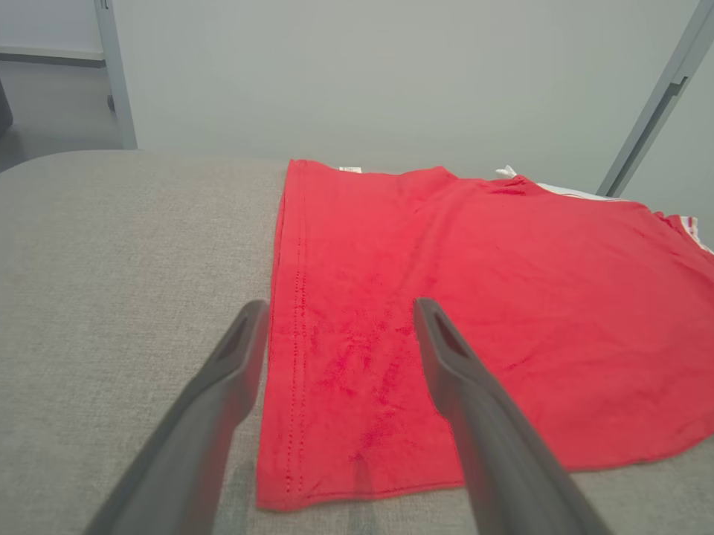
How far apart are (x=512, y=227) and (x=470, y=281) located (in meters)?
0.104

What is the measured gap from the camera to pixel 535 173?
739mm

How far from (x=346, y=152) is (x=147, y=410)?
1.965 ft

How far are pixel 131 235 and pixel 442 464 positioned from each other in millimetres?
243

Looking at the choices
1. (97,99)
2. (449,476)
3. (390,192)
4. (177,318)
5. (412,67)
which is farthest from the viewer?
(97,99)

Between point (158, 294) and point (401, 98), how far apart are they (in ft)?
1.822

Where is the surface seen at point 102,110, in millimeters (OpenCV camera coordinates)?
(-1162, -717, 1579)

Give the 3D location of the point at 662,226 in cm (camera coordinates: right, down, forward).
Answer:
(31.2, -4.2, 37.3)

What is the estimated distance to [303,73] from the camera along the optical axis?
0.587 m

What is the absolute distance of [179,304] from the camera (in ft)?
0.676

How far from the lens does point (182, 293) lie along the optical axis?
0.701 feet

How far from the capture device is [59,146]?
1.290 meters

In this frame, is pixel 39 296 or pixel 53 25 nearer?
pixel 39 296

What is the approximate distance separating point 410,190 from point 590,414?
0.235m

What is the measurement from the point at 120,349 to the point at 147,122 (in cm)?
59.0

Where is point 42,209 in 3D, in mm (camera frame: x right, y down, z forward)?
(-247, -46, 271)

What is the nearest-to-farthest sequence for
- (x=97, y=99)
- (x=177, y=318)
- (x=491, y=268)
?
(x=177, y=318), (x=491, y=268), (x=97, y=99)

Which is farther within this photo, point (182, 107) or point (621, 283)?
point (182, 107)

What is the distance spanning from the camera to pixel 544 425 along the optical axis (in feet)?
0.580

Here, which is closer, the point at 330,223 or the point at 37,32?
the point at 330,223

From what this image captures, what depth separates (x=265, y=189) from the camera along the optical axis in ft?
1.110

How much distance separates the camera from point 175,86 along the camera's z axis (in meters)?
0.582

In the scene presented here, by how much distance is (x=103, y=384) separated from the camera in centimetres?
16.5
